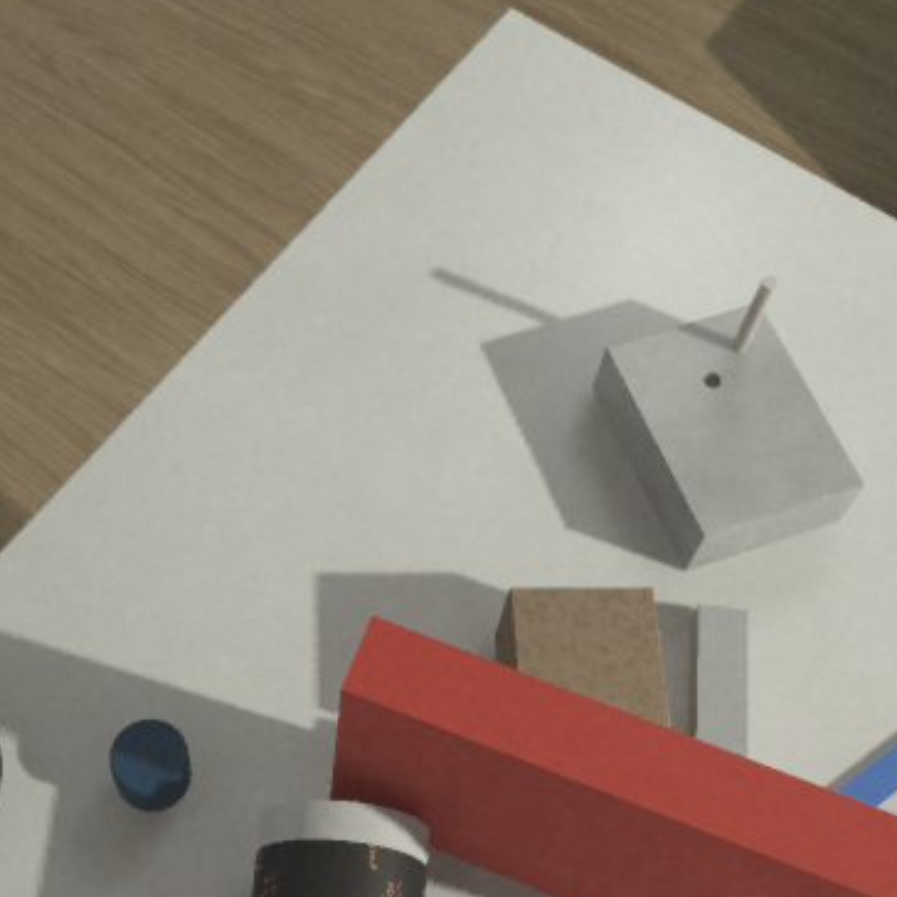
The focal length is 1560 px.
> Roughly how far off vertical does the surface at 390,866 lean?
About 56 deg.
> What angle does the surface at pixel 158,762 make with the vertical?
About 90 deg.
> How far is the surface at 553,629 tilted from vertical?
About 90 deg.
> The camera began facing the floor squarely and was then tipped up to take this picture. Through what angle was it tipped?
About 29 deg.
